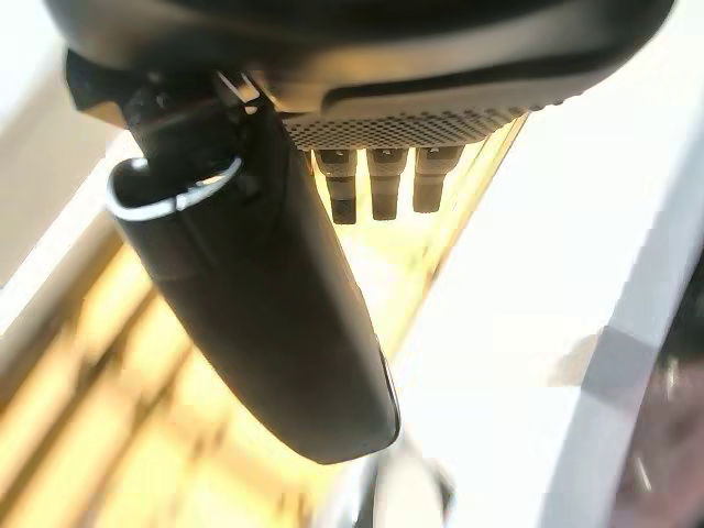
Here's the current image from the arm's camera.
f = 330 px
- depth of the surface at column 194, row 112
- 4.7 centimetres
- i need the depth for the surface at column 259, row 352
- 6.7 centimetres
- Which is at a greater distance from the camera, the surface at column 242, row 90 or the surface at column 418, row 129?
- the surface at column 418, row 129
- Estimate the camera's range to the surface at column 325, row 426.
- 8.9 centimetres
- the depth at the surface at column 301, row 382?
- 7.5 centimetres
